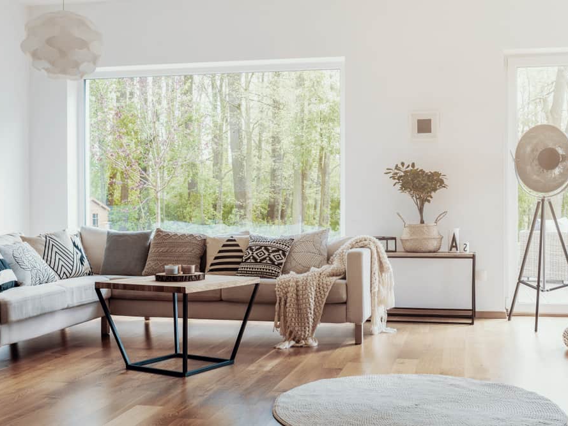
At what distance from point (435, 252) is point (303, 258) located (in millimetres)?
1243

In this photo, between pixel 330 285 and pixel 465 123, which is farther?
pixel 465 123

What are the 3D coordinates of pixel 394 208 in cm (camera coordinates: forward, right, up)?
(610, 98, 4)

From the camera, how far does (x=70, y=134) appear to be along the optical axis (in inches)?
266

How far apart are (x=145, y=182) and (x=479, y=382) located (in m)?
4.14

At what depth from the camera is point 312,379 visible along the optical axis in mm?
3676

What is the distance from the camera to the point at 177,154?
6.67m

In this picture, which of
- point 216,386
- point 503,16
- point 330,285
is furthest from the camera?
point 503,16

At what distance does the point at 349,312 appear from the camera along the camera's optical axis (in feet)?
15.5

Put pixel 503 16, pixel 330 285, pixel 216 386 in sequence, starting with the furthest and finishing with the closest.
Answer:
1. pixel 503 16
2. pixel 330 285
3. pixel 216 386

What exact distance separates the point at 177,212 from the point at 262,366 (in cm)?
290

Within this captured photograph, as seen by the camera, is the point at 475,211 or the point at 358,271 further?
the point at 475,211

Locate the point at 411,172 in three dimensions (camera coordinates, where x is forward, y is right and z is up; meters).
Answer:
(5.71, 1.06, 0.34)

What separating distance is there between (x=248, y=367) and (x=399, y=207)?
2.60 m

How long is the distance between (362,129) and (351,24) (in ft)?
3.08

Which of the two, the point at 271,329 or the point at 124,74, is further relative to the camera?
the point at 124,74

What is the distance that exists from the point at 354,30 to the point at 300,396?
12.6ft

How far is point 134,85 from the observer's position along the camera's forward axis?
6.77m

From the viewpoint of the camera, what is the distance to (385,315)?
5240 mm

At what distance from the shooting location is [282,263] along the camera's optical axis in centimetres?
512

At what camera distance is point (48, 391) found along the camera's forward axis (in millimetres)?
3474

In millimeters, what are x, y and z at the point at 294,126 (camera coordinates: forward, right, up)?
(6434, 101, 805)

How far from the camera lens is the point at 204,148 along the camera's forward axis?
6.62 m
